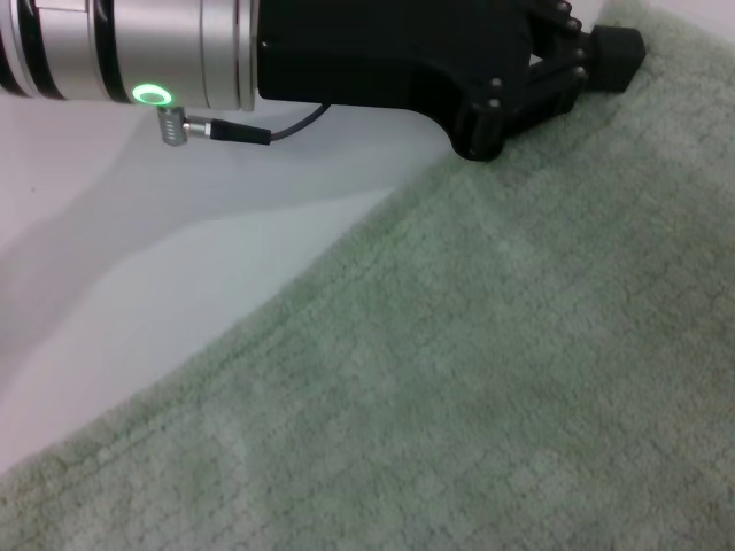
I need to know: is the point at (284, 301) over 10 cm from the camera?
yes
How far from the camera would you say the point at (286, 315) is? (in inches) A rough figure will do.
approx. 11 in
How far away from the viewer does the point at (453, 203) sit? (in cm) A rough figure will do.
approx. 28 cm
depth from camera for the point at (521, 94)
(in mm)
approx. 247 mm
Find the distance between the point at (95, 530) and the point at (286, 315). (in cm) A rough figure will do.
approx. 10 cm
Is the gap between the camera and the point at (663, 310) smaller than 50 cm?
yes
